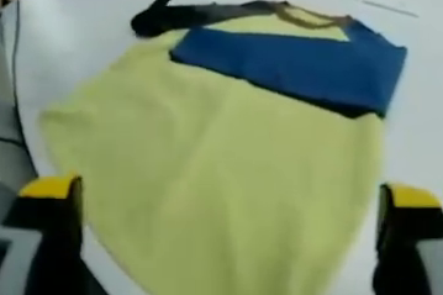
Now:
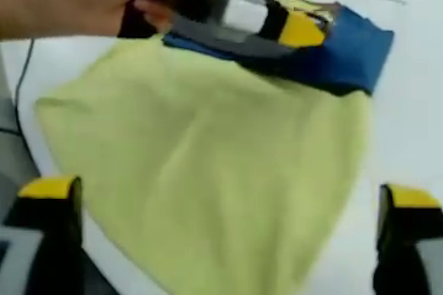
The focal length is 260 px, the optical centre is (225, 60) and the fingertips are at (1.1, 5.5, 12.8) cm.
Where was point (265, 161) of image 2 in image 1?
[276, 181]
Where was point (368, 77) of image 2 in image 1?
[380, 97]
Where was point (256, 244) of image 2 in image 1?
[266, 265]
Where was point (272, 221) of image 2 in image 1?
[282, 245]
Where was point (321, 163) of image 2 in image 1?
[332, 188]
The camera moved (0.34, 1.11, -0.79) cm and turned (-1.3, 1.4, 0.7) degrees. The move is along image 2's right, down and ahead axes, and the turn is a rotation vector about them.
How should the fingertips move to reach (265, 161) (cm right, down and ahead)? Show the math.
Match in image 1: (276, 181)
Lens distortion: too large to triangulate
Depth by eye ≈ 20.0 cm
Right of the camera ≈ 3.3 cm
Down from the camera ≈ 8.2 cm
From the fingertips = (right, down, depth) − fingertips = (3.3, 8.2, 20.0) − (1.1, 5.5, 12.8) = (2.2, 2.7, 7.2) cm
Between the fingers? no
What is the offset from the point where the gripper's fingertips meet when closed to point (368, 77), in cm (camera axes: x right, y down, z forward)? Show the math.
Match in image 1: (380, 97)
Lens distortion: too large to triangulate
Depth by eye ≈ 25.2 cm
Right of the camera ≈ 15.5 cm
Down from the camera ≈ 1.8 cm
From the fingertips = (right, down, depth) − fingertips = (15.5, 1.8, 25.2) − (1.1, 5.5, 12.8) = (14.4, -3.7, 12.4) cm
Between the fingers? no
